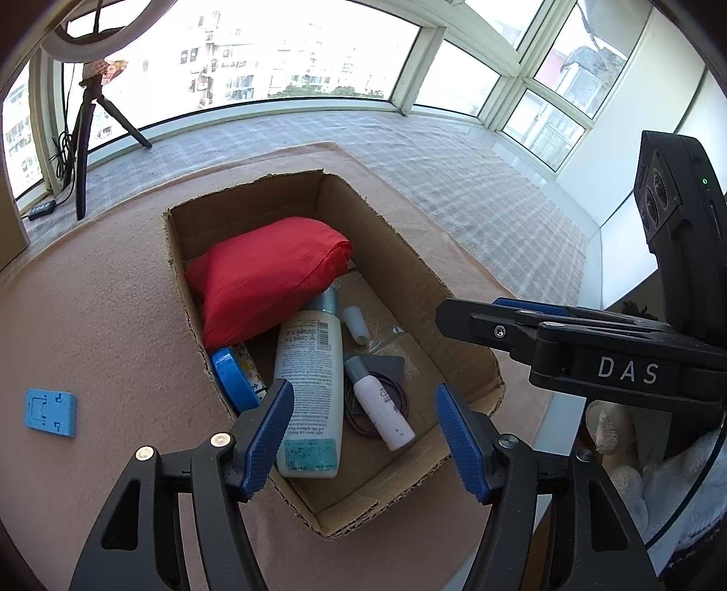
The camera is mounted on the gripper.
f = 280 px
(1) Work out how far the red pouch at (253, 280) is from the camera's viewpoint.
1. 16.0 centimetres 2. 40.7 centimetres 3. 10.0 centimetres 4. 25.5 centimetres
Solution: 1.
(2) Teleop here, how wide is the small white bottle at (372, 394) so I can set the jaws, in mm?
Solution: 20 millimetres
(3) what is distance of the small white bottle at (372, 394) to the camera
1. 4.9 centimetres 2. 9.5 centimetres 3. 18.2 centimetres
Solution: 3.
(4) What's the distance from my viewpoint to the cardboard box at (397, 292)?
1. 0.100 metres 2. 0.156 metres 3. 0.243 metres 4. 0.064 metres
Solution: 3.
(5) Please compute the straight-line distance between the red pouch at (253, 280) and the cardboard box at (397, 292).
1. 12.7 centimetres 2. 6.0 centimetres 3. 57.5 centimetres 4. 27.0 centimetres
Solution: 1.
